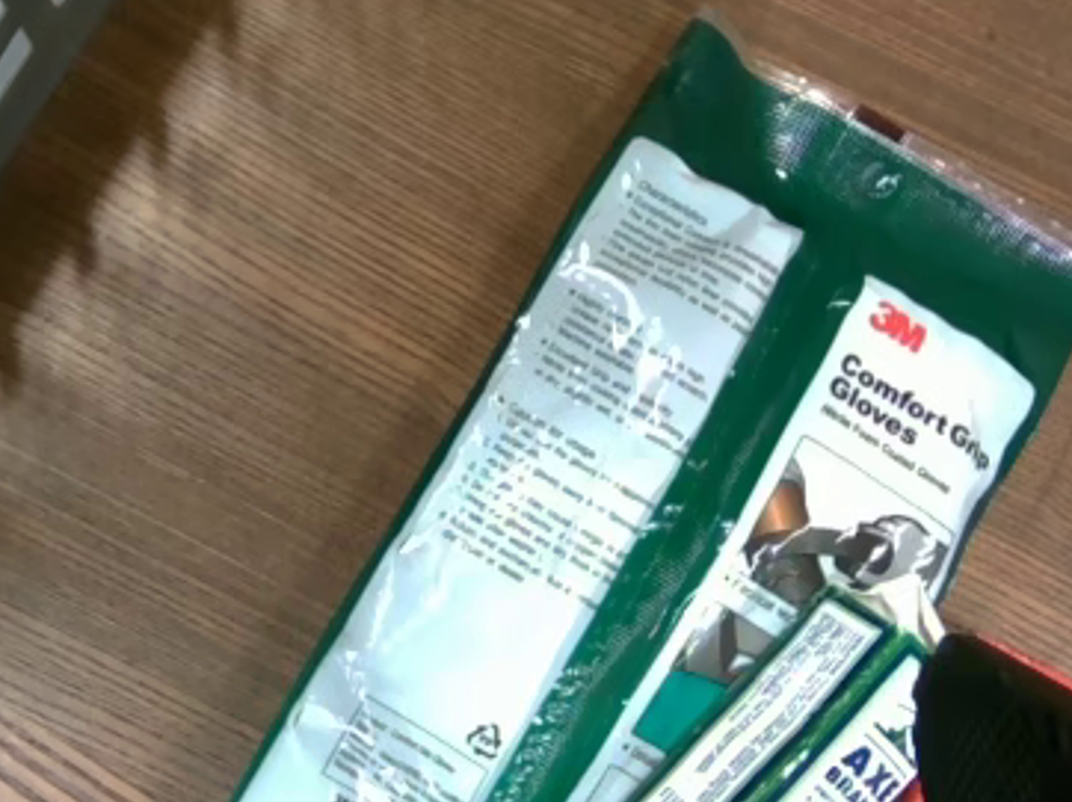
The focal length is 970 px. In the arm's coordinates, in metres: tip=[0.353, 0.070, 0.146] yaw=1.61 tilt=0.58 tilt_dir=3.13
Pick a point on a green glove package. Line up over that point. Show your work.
Green glove package: at (756, 406)
Spot straight below the gripper: (405, 562)
Offset right in the picture: about 0.088 m
Offset up in the picture: about 0.039 m
Picture right, in the arm's axes = (cos(yaw), sin(yaw)) = (cos(1.61), sin(1.61)) = (-0.039, 0.999)
Picture up, in the arm's axes = (-sin(yaw), cos(yaw)) = (-0.999, -0.039)
Move = offset right * picture right + offset up * picture up = 0.088 * (-0.039, 0.999) + 0.039 * (-0.999, -0.039) = (-0.042, 0.086) m
New position = tip + move = (0.353, 0.070) + (-0.042, 0.086) = (0.311, 0.156) m
Length of the move = sqrt((-0.042)^2 + 0.086^2) = 0.096 m
Lined up before the move (within 0.02 m)? 0.096 >= 0.02, so no
